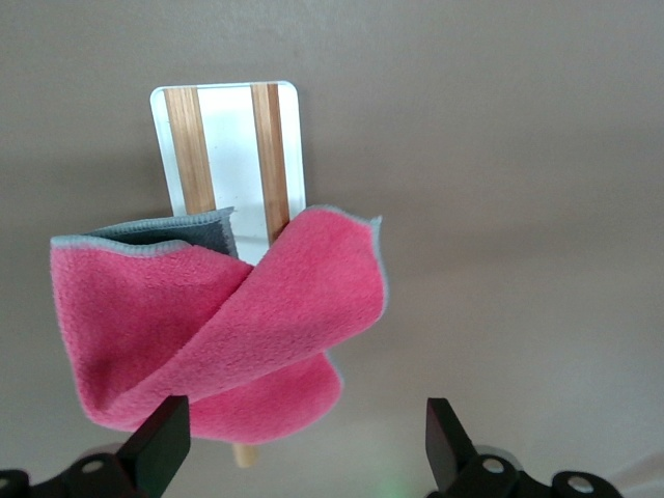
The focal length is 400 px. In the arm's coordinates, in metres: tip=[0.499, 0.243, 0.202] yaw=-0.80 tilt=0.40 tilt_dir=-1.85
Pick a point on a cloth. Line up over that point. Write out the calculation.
Cloth: at (209, 321)
Spot straight below the gripper: (293, 326)
Error right in the picture ≈ -0.041 m
Error up in the picture ≈ 0.014 m
Picture right, in the arm's axes = (cos(yaw), sin(yaw)) = (cos(-0.80), sin(-0.80)) = (0.697, -0.717)
Picture up, in the arm's axes = (-sin(yaw), cos(yaw)) = (0.717, 0.697)
Move = error right * picture right + error up * picture up = -0.041 * (0.697, -0.717) + 0.014 * (0.717, 0.697) = (-0.019, 0.039) m
New position = tip + move = (0.499, 0.243) + (-0.019, 0.039) = (0.480, 0.282) m
Length of the move = sqrt((-0.019)^2 + 0.039^2) = 0.043 m
Lined up before the move (within 0.02 m)? 0.043 >= 0.02, so no
